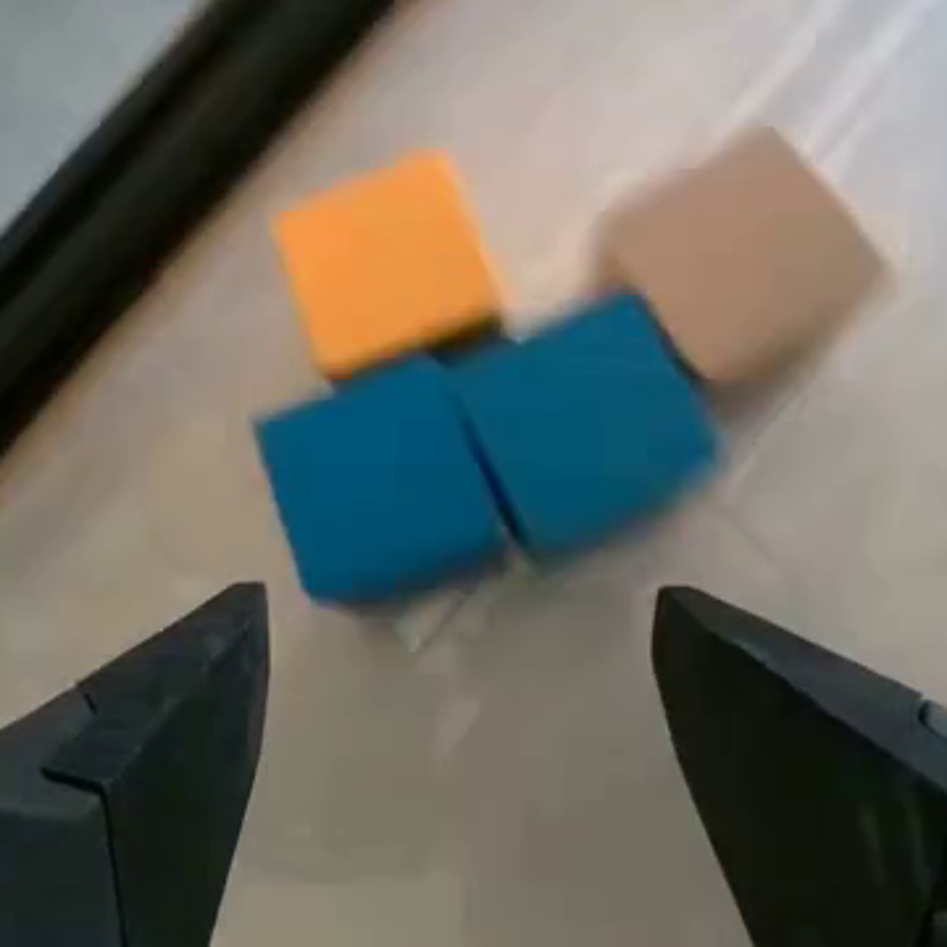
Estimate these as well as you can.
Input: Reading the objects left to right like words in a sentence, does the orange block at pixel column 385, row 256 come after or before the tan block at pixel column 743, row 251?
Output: Before
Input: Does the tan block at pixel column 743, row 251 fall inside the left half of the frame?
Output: No
